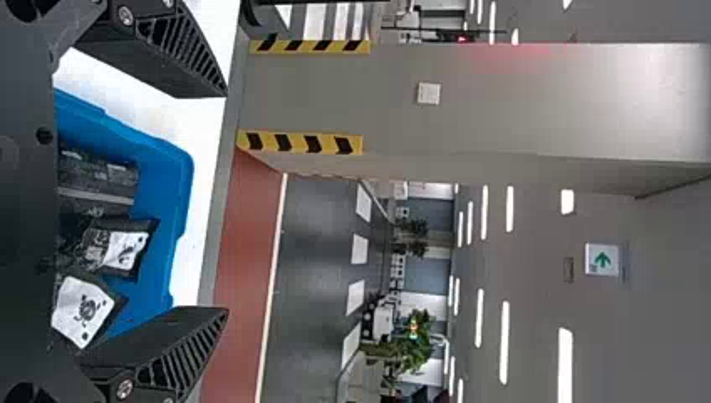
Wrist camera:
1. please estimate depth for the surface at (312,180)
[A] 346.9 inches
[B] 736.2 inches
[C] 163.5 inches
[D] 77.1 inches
[C]
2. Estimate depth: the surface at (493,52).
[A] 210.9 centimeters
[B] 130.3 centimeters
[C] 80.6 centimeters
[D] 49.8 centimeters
[A]
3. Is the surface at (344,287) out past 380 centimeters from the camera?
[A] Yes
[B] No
[A]
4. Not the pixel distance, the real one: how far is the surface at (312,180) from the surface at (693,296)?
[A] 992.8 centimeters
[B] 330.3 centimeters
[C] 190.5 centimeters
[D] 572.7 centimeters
[B]
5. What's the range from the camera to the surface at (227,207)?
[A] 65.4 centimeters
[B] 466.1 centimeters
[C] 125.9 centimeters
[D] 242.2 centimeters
[D]
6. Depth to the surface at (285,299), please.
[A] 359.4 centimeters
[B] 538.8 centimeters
[A]
